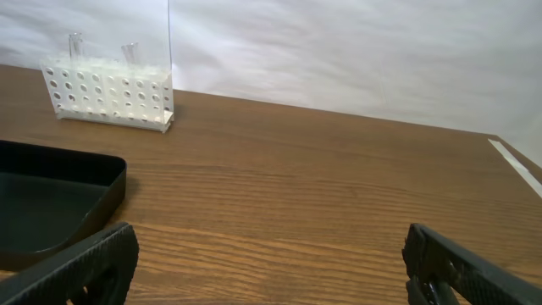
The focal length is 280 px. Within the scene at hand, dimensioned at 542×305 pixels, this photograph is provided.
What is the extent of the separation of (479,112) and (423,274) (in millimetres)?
707

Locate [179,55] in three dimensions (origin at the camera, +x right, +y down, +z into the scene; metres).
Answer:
(-0.191, -0.209, 0.576)

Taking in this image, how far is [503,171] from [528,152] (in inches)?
10.72

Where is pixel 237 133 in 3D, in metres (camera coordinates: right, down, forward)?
(-0.060, -0.039, 0.493)

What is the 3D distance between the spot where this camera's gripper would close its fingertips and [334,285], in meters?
0.212

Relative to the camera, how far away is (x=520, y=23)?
0.523 metres

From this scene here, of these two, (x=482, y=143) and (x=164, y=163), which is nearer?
(x=164, y=163)

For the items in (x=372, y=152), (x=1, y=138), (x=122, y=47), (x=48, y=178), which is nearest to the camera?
(x=48, y=178)

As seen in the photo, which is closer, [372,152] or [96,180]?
[96,180]

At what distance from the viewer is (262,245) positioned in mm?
301

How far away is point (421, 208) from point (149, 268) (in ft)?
1.171

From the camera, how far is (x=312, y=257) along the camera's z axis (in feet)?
0.974

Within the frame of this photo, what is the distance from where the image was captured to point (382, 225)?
0.354 metres

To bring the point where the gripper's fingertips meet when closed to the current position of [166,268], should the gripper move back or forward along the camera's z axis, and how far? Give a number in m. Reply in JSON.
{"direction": "forward", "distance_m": 0.164}

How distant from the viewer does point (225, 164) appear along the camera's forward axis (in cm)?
41.2

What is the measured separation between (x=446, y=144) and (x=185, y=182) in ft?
1.759

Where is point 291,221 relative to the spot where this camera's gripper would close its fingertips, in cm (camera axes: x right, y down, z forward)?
(2.4, 5.2, 23.9)

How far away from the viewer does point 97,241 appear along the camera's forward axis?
0.258 ft

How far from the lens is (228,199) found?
1.152ft

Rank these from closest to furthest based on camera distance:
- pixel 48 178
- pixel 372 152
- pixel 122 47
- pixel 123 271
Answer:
pixel 123 271 < pixel 48 178 < pixel 372 152 < pixel 122 47

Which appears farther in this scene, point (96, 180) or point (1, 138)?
point (1, 138)

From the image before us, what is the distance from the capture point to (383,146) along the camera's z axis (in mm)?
531

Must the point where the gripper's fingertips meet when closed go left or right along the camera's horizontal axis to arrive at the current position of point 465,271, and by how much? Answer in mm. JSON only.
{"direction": "right", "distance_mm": 48}

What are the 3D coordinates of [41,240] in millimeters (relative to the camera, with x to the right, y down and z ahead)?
(-222, 82, 265)

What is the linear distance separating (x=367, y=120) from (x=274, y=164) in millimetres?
300

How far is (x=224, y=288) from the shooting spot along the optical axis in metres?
0.254

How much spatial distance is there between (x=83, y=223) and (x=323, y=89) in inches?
19.92
